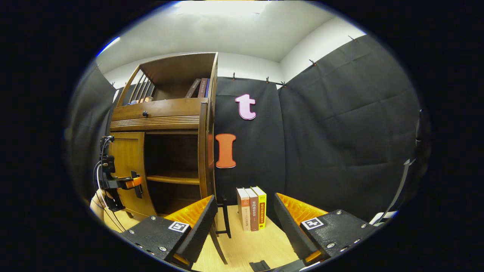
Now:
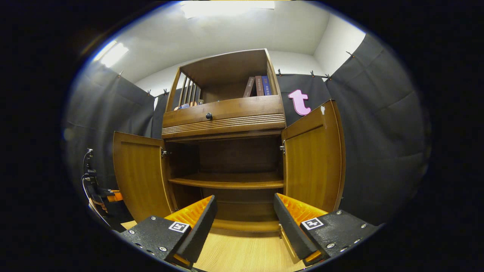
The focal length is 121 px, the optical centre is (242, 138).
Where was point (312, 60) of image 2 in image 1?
[276, 67]
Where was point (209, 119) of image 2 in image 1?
[145, 116]
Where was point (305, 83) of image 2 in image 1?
[256, 88]
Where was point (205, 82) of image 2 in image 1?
[159, 80]
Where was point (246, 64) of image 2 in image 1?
[199, 65]
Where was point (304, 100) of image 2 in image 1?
[251, 105]
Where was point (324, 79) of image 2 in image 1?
[278, 86]
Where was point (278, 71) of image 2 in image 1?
[232, 75]
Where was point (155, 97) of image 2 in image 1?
[116, 90]
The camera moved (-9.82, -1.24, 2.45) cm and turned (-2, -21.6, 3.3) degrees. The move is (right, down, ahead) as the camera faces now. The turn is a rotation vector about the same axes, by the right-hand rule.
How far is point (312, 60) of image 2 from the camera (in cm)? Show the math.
In image 1: (276, 67)
Lens distortion: too large to triangulate
Depth by eye ≈ 150.2 cm
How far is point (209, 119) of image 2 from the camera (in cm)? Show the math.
In image 1: (145, 116)
Lens distortion: too large to triangulate
Depth by eye ≈ 43.6 cm
